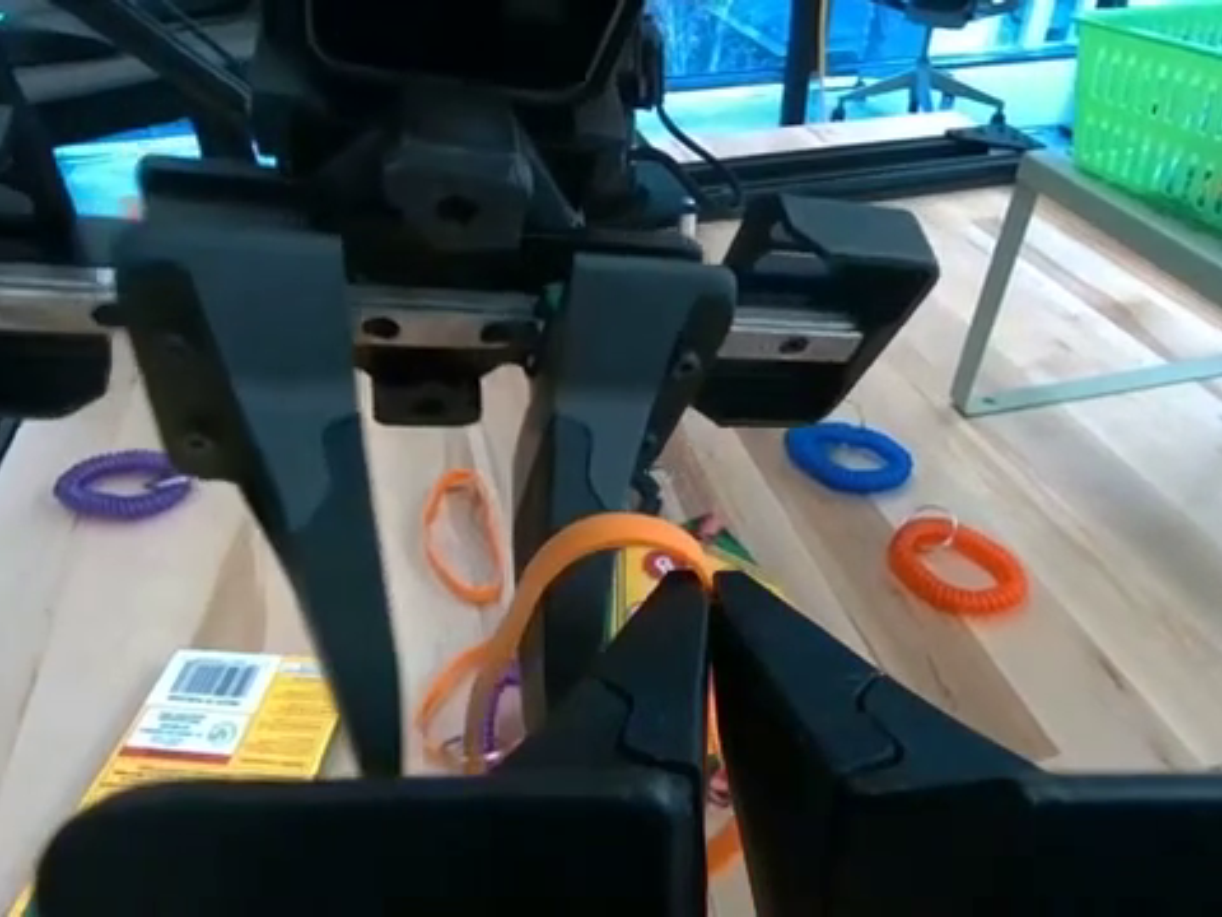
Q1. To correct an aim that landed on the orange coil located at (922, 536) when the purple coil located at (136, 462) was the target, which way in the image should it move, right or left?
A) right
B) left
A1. B

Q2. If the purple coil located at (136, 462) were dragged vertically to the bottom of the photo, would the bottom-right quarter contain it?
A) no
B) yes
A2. A

